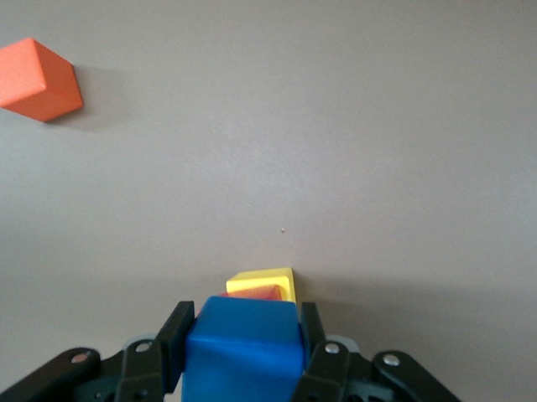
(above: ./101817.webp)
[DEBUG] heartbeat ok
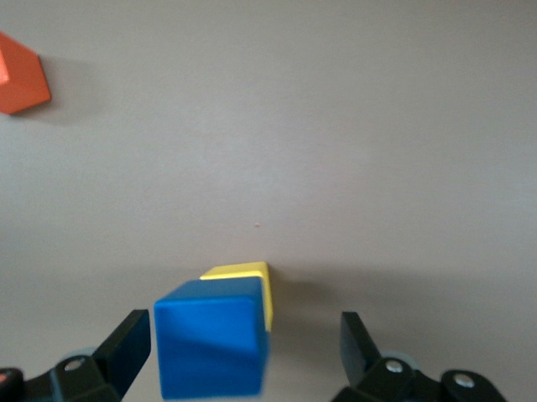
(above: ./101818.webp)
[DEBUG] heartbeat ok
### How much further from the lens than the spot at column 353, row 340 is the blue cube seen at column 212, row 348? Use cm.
2.7

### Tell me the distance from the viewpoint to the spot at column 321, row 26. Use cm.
29.9

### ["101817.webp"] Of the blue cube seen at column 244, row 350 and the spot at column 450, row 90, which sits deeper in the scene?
spot at column 450, row 90

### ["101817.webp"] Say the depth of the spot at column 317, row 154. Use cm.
29.6

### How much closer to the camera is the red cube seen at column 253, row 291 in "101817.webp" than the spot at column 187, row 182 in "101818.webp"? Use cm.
7.4

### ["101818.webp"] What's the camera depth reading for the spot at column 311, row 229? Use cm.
29.7

